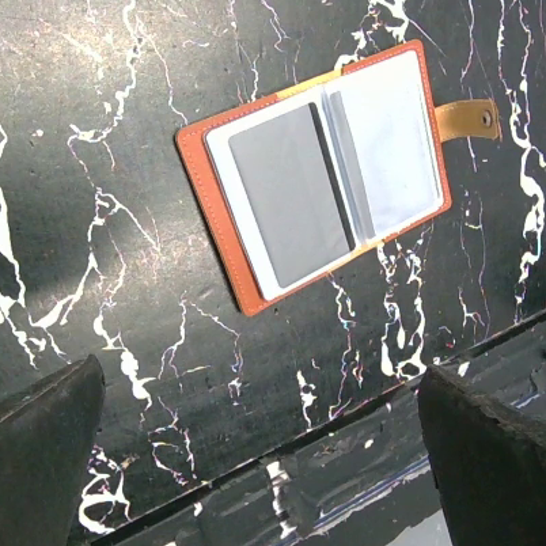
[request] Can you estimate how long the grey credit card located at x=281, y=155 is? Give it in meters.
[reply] That's around 0.083 meters.
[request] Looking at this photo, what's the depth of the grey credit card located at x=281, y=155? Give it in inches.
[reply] That's 10.8 inches.
